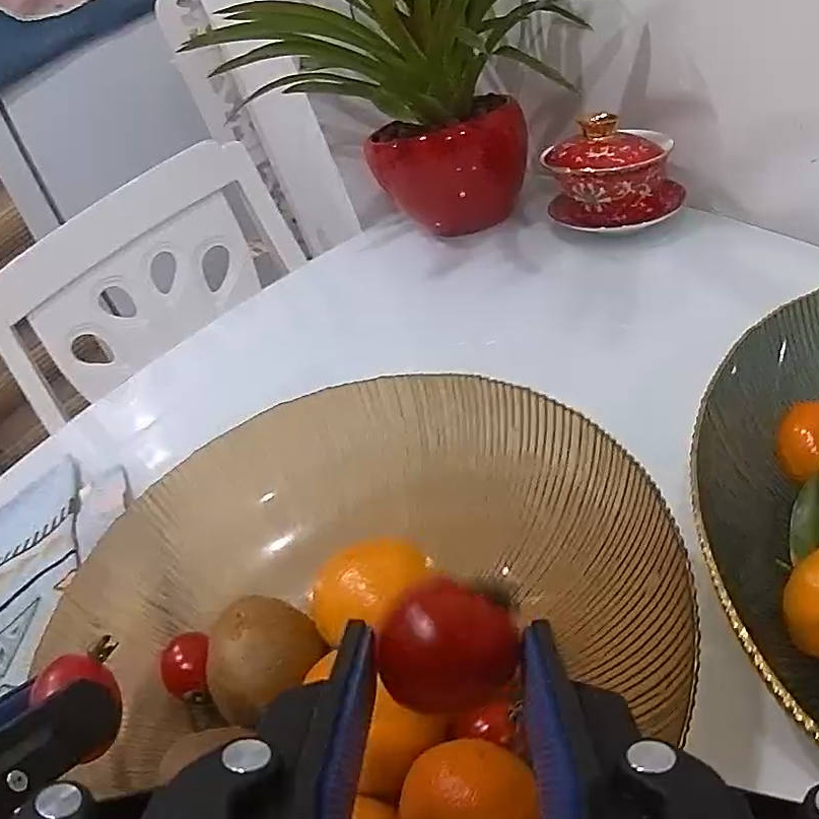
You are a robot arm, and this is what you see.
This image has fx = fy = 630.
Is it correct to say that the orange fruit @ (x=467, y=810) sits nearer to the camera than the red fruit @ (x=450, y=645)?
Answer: no
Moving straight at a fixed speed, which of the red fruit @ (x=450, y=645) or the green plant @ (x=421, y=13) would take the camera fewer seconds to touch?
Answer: the red fruit
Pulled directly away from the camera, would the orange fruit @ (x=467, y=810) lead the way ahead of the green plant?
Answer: no
